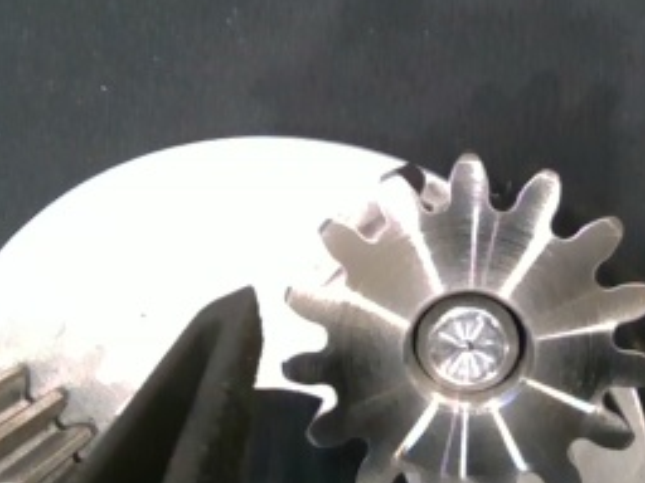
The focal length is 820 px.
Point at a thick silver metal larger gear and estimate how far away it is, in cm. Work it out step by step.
Position in the image: (474, 360)
Endpoints: (311, 428), (598, 287)
Size in the image = sqrt((598 - 311)^2 + (428 - 287)^2) = 320 px
True size: about 4.5 cm
Depth = focal length * true size / size in the image = 820 * 4.5 / 320 = 11.5 cm
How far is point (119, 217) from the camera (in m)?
0.138
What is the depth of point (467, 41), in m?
0.134
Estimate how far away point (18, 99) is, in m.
0.142
